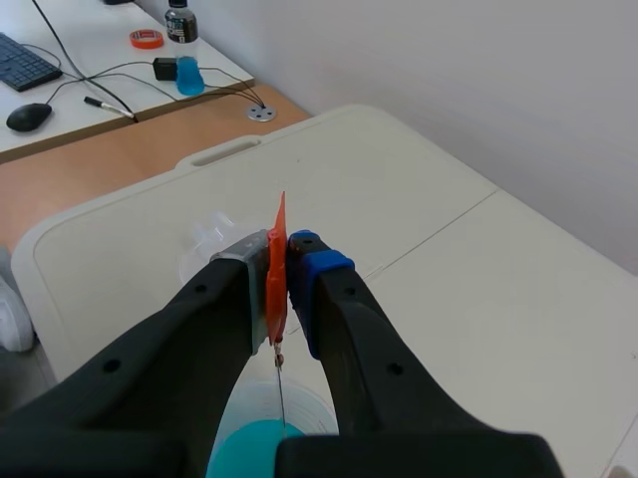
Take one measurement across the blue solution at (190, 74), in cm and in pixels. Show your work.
Actual span ≈ 9.0 cm
Opposite edges: (190, 57), (190, 95)
Span in the image = 95 − 57 = 38 px
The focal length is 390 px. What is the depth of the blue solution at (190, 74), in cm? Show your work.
Distance = focal length × actual span / span in the image = 390 × 9.0 / 38 = 92.4 cm
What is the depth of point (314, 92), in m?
0.954
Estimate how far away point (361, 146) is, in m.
0.578
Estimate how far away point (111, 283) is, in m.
0.385
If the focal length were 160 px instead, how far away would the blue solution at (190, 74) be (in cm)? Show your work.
Distance = focal length × actual span / span in the image = 160 × 9.0 / 38 = 37.9 cm
